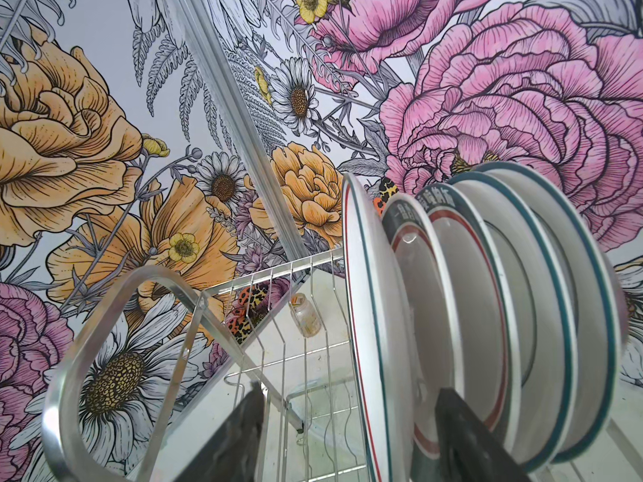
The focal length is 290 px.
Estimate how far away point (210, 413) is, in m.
0.562
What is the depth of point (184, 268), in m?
0.567
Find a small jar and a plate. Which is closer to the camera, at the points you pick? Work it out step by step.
Small jar: at (305, 315), depth ≈ 59.3 cm
Plate: at (595, 308), depth ≈ 12.2 cm
Compare the depths: 12.2 < 59.3
Answer: plate
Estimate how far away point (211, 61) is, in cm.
52.2
